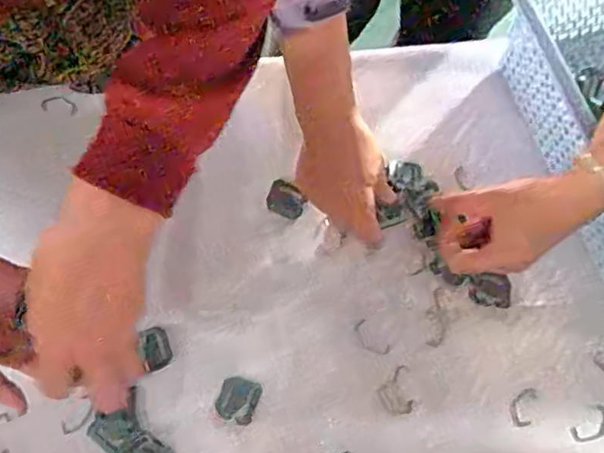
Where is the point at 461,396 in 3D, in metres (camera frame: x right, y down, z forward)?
(0.143, 0.154, 0.570)

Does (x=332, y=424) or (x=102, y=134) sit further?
(x=332, y=424)

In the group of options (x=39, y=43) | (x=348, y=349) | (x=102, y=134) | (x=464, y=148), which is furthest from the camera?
(x=464, y=148)

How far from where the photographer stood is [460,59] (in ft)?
2.260

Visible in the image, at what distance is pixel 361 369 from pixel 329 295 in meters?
0.074

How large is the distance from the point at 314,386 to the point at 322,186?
0.185 metres

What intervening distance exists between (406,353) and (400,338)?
0.015 metres

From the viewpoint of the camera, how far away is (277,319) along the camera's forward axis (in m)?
0.582

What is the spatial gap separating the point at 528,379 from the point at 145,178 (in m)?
0.423

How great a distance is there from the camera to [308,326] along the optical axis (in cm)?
58.3

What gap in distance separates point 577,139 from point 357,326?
261 millimetres

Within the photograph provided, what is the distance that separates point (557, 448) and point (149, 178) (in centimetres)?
45.1

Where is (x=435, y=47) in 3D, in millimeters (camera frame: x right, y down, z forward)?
(145, -198, 695)

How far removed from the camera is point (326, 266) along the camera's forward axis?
59.4cm

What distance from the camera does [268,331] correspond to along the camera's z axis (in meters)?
0.578

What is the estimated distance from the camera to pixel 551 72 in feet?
1.888

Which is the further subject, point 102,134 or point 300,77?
point 300,77

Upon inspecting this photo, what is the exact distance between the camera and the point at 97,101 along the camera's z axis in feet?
2.044

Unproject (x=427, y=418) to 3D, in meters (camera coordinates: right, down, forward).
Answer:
(0.111, 0.173, 0.560)

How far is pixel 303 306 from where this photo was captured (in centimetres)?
58.7

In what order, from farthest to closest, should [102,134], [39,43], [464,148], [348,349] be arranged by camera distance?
[464,148], [348,349], [39,43], [102,134]

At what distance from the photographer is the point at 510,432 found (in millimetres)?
568
